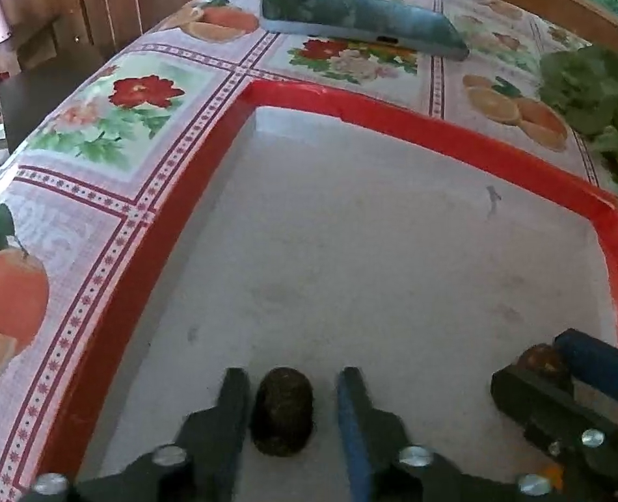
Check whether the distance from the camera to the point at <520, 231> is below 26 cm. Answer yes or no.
yes
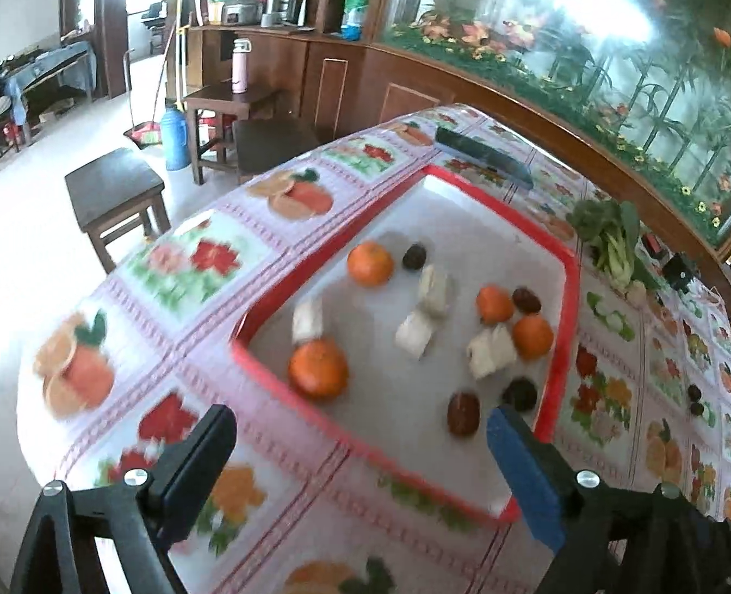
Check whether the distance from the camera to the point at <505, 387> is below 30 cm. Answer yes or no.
yes
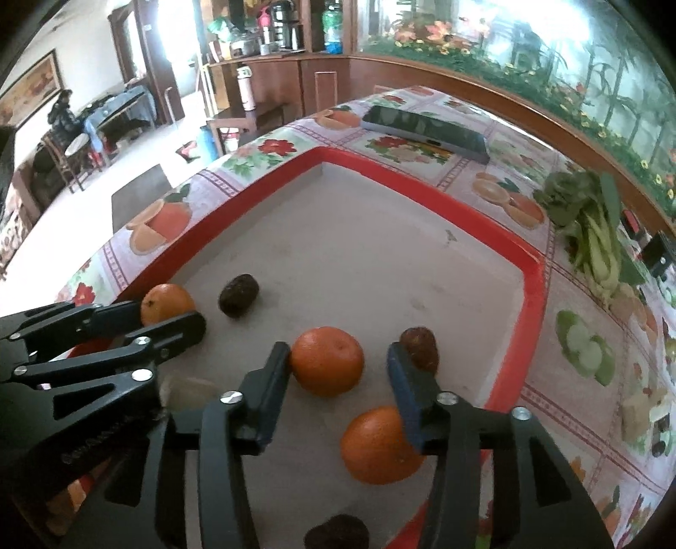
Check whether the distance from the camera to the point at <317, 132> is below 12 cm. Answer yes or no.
no
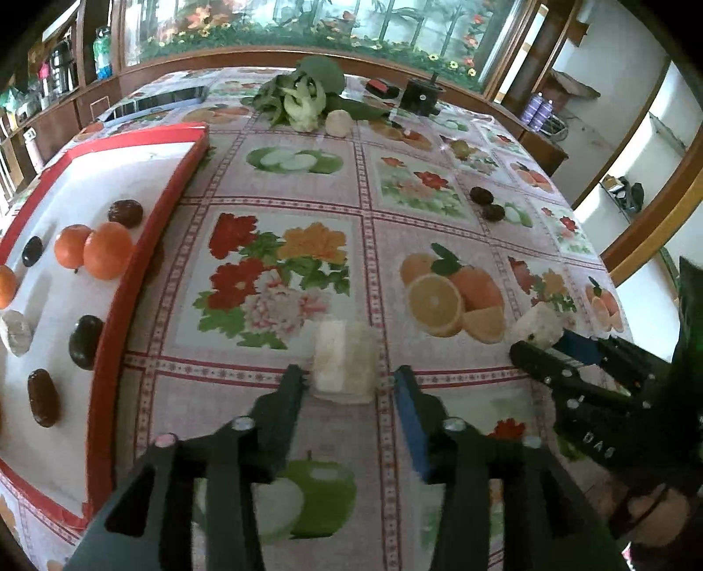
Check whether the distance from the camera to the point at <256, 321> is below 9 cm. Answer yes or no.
no
